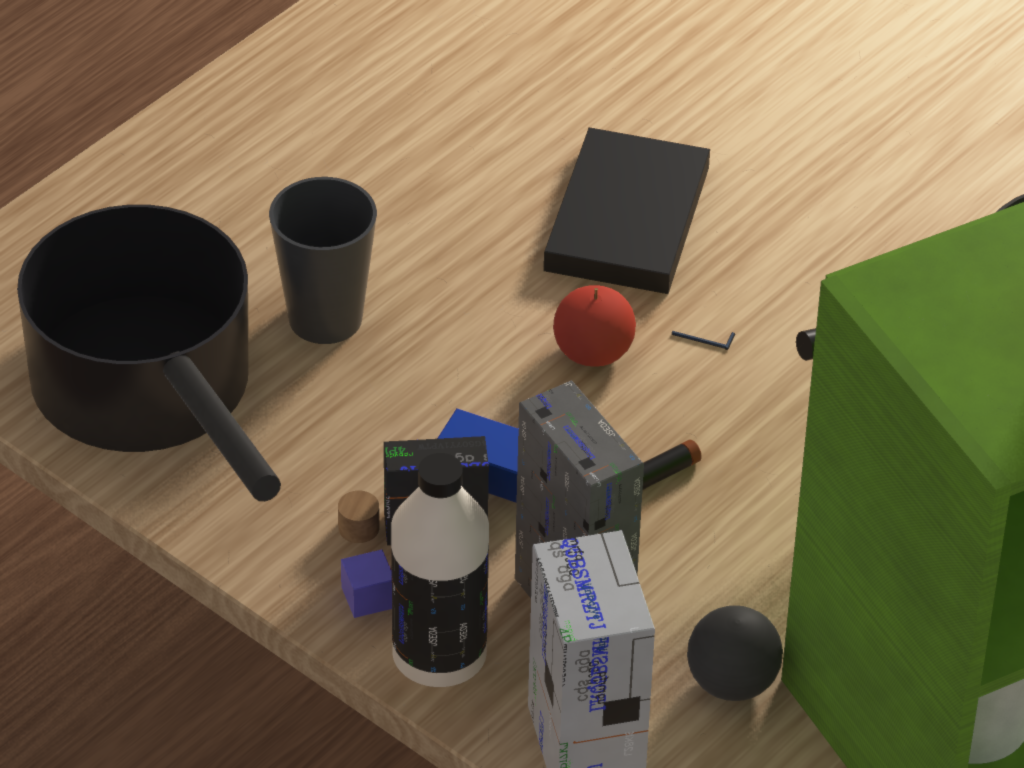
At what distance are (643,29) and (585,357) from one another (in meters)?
0.41

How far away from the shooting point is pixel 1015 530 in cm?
262.3

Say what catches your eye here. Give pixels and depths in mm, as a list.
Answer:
- hex key [706,341]: 3024 mm
- pot [141,334]: 3017 mm

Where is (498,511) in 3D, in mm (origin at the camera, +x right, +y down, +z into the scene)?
(-10, 93, 2900)

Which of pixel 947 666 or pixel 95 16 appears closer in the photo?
pixel 947 666

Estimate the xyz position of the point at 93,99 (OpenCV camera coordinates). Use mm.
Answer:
(-462, -314, 4375)

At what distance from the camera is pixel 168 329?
3022 mm

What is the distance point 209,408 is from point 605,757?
0.39 metres

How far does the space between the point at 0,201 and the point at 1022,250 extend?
6.341ft

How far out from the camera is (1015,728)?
8.903 ft

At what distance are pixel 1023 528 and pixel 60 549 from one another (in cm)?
150.3

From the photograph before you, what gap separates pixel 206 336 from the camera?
301.7cm

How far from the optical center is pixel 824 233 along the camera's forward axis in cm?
311.5

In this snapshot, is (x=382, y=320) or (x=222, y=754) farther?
(x=222, y=754)

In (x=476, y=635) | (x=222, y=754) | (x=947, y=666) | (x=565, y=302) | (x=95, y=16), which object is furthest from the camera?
(x=95, y=16)

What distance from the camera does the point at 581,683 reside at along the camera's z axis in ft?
8.60

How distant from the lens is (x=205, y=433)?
2950 millimetres

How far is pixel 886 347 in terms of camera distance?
2473mm
